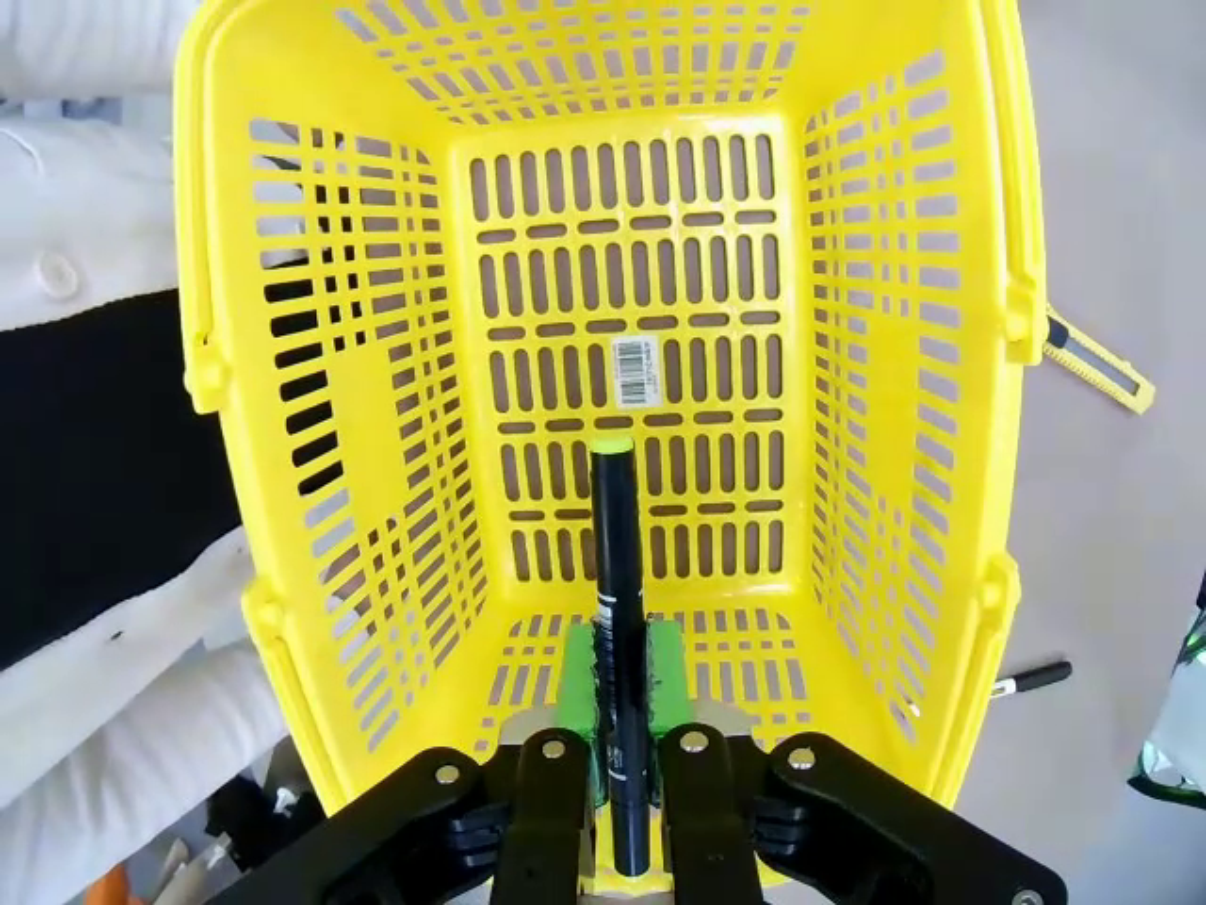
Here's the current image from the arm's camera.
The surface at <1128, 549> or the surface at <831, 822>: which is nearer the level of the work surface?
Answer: The surface at <1128, 549>
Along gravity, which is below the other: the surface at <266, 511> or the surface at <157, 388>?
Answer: The surface at <157, 388>
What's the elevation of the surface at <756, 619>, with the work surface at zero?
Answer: 0.030 metres
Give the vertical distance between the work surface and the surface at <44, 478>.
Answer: 0.183 metres
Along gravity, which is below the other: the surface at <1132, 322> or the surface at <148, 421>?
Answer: The surface at <1132, 322>
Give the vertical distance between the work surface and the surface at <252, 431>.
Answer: 0.184 metres
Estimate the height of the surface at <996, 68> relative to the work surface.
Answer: 0.189 metres
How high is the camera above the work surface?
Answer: 0.372 metres
